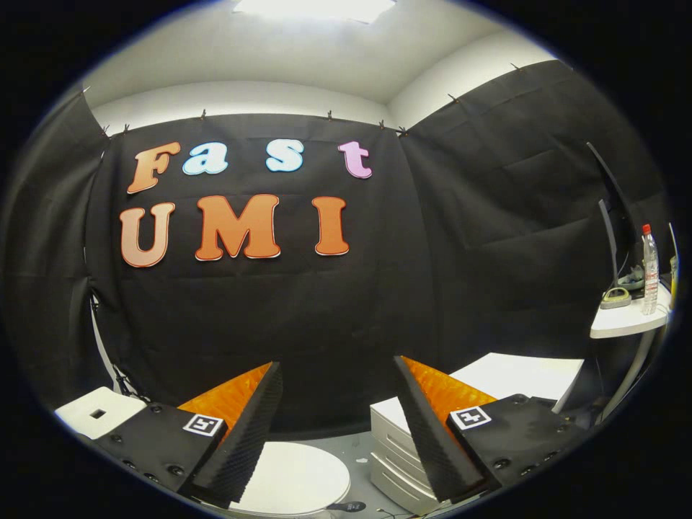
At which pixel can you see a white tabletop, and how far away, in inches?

column 520, row 374, 18 inches

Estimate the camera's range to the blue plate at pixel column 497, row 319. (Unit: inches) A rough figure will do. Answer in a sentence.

The camera can't see the blue plate from here.

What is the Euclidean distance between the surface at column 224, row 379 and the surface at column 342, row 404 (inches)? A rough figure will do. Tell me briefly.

Roughly 26 inches.

